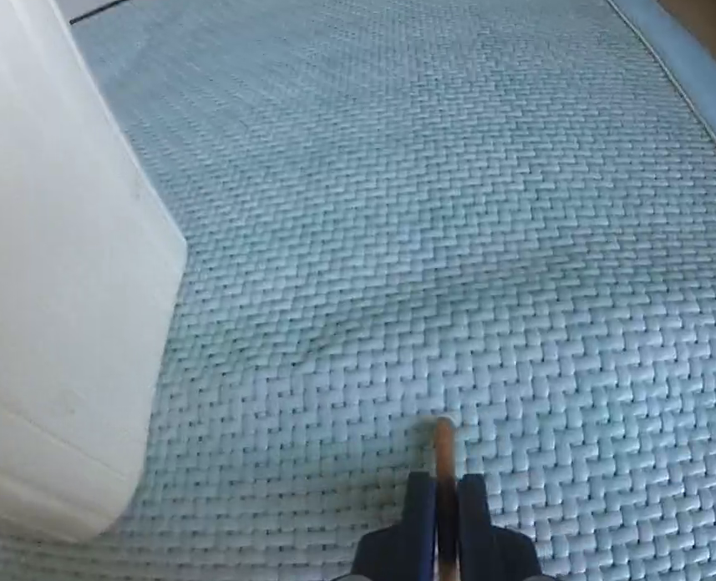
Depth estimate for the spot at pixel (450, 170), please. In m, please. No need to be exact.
0.19 m.

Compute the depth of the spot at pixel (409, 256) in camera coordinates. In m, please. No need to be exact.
0.16 m.

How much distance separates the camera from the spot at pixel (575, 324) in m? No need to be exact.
0.14 m.

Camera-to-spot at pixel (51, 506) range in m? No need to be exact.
0.10 m.

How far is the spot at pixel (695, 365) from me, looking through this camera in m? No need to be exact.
0.12 m.

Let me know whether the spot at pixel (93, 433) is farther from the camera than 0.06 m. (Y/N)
Y.

